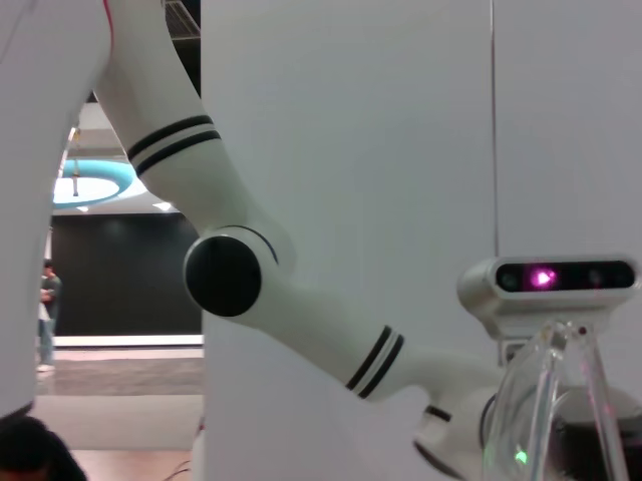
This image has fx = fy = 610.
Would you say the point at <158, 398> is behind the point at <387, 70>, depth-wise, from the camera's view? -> yes
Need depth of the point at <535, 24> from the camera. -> approx. 76 cm
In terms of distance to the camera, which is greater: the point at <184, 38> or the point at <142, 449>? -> the point at <184, 38>
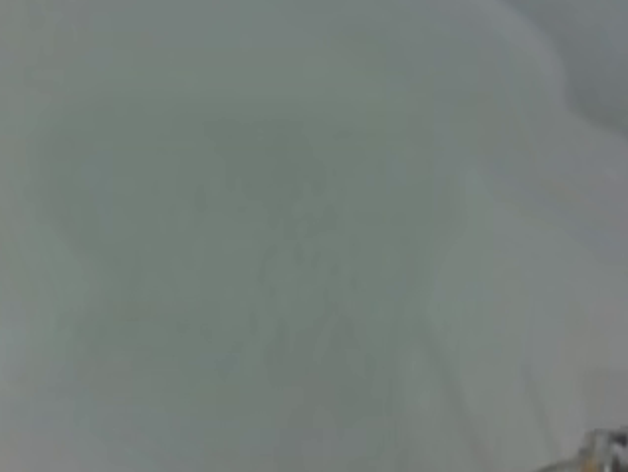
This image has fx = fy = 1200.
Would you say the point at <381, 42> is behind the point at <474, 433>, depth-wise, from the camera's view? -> yes
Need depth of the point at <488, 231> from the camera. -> approx. 33 cm
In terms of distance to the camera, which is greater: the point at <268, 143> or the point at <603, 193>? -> the point at <603, 193>
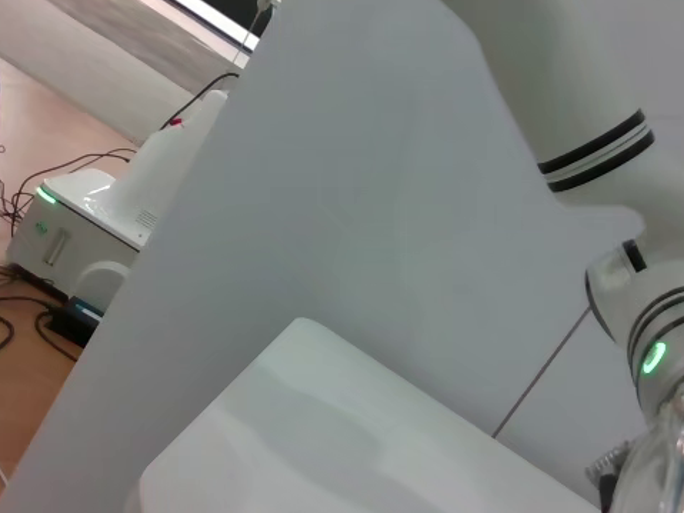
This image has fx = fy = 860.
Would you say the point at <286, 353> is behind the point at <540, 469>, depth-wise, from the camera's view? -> no
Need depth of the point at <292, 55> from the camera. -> approx. 75 cm
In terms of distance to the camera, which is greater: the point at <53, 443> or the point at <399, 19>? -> the point at <53, 443>
